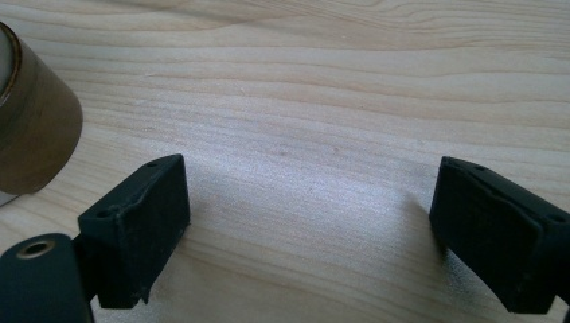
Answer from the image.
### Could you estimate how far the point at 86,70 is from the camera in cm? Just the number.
13.0

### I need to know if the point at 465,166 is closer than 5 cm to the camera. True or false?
False.

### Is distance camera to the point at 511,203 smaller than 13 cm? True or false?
True.

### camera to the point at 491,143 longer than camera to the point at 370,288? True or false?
True.

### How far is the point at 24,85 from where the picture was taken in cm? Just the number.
9.3

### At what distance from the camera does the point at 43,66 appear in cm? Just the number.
10.6

